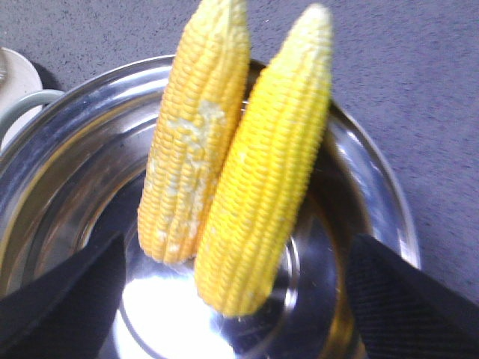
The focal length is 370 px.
to avoid bumping into the white plate at column 22, row 80, should the gripper go left or right?
A) right
B) left
A
Which direction on screen, down or up, brings the brighter cob to the white plate at column 22, row 80?
A) down
B) up
B
Please say whether the white plate at column 22, row 80 appears left or right of the brighter cob in the photo.
A) right
B) left
B
Which way does the brighter cob need to move relative to the camera to reach the white plate at column 22, row 80, farther or closer?
A) farther
B) closer
A
